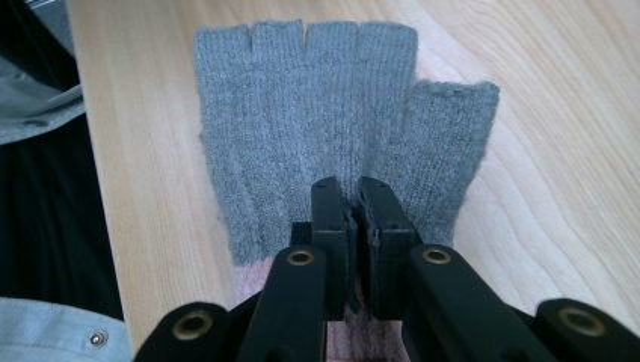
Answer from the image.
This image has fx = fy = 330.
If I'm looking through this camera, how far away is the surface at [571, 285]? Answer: 16.9 cm.
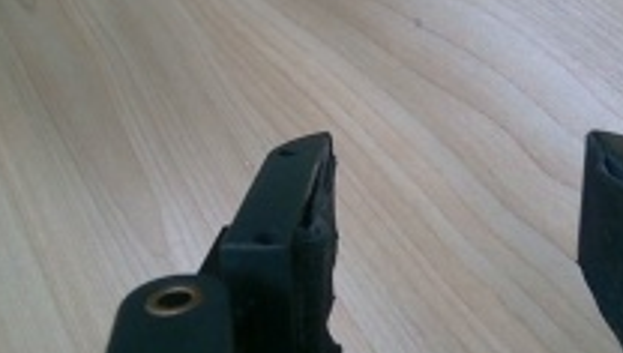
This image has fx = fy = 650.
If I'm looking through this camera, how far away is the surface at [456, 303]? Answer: 17.7 cm.
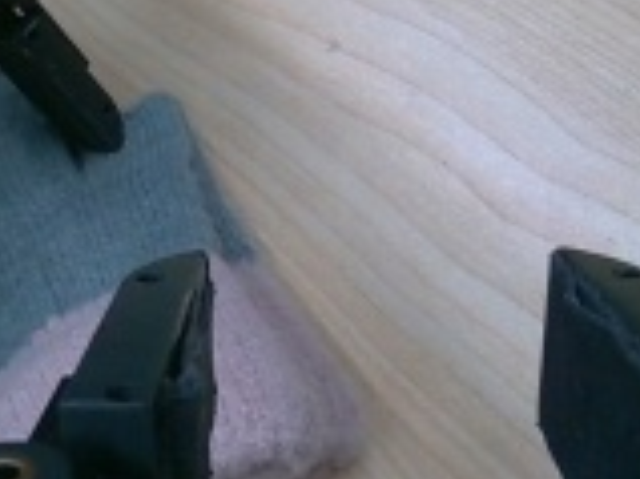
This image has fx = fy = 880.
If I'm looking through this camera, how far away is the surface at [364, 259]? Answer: 20.8 cm.
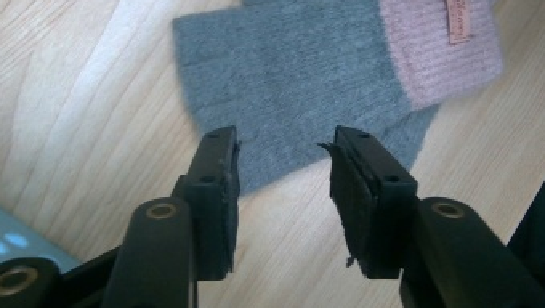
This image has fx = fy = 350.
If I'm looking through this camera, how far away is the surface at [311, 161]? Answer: 17.9 cm.
